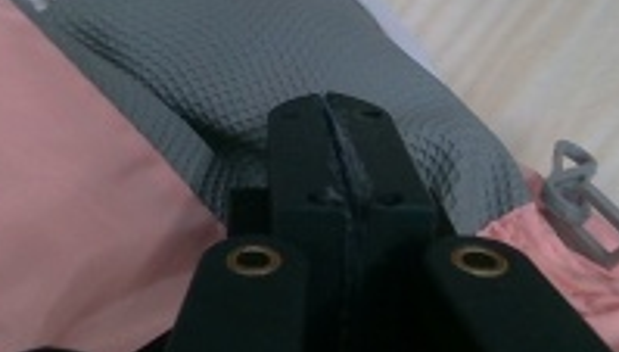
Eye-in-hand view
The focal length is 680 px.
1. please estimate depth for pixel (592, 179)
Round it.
About 14 cm.
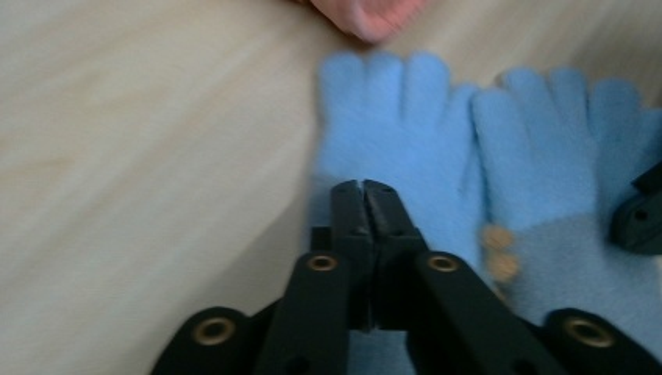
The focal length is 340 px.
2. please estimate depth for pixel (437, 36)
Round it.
About 16 cm.
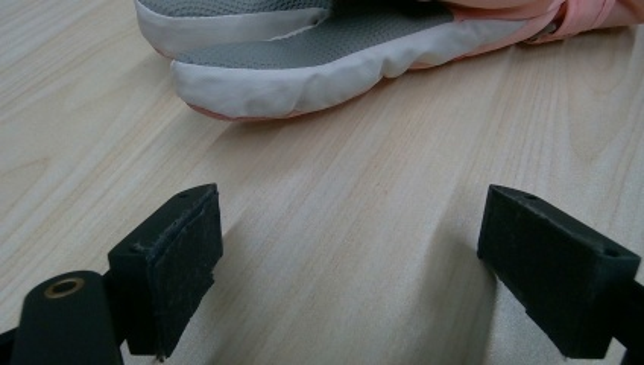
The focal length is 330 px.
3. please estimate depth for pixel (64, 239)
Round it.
About 10 cm.
